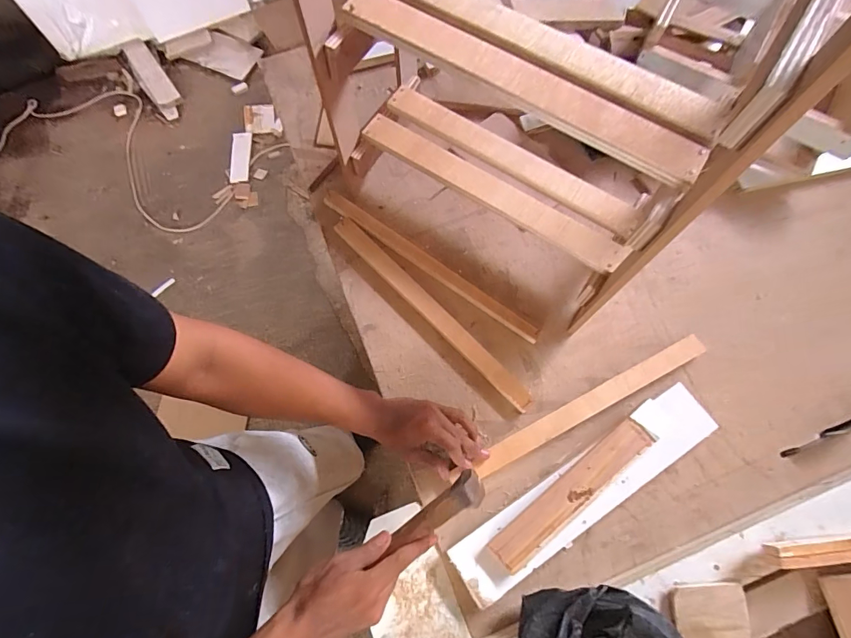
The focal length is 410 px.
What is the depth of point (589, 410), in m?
0.591
